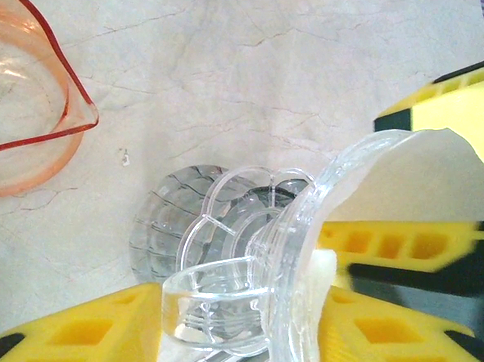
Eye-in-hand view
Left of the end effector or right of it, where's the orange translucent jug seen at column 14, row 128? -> Left
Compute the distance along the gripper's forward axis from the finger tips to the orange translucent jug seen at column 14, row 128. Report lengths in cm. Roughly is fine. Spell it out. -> Twelve centimetres
